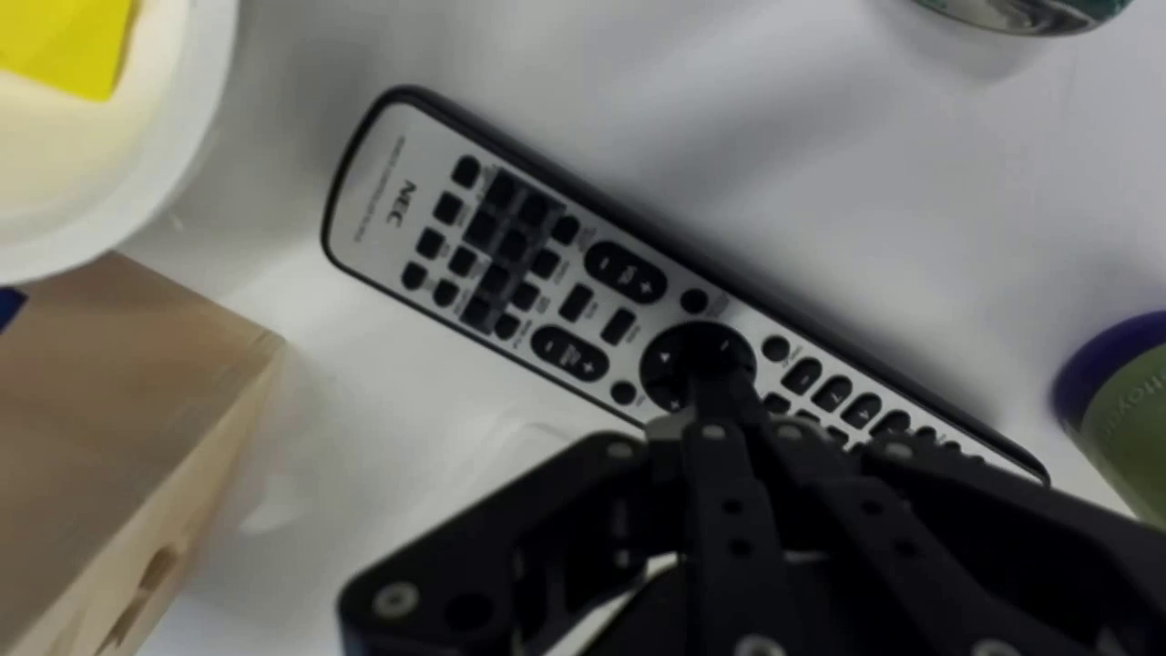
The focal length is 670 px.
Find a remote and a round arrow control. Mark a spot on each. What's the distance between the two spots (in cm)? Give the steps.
Remote: at (467, 229), depth ≈ 15.6 cm
Round arrow control: at (702, 344), depth ≈ 16.7 cm
Difference in the image plane ≈ 6.3 cm
Depth difference = 16.7 − 15.6 = 1.1 cm
Straight-line distance = √(difference in the image plane² + depth difference²) = √(6.3² + 1.1²) = 6.4 cm
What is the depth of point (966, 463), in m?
0.117
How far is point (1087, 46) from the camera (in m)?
0.146
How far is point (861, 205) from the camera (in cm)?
16.8
